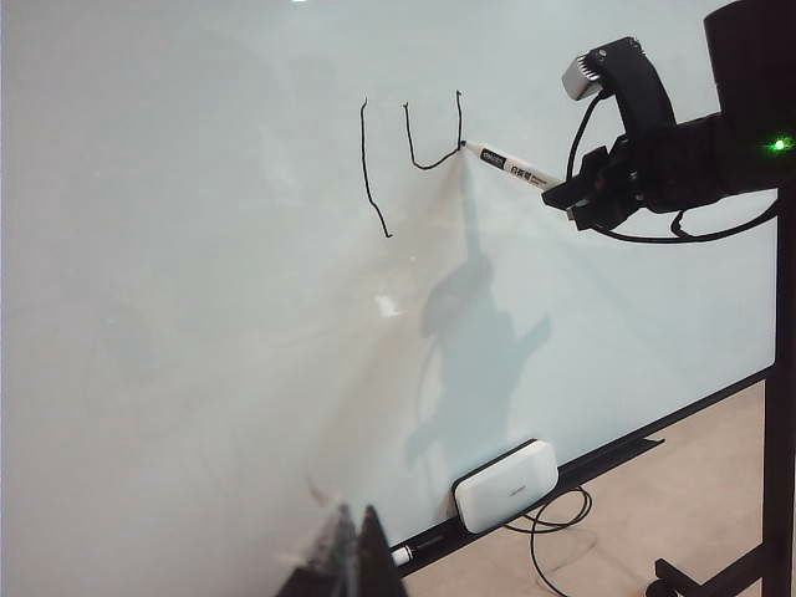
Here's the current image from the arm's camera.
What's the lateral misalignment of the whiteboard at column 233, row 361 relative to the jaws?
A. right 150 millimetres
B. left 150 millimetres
B. left 150 millimetres

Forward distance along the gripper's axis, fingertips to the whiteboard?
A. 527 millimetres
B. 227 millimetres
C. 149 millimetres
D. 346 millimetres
D. 346 millimetres

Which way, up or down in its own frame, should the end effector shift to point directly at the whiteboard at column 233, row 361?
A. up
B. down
B. down

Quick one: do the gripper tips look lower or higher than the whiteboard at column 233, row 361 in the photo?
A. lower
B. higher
A. lower

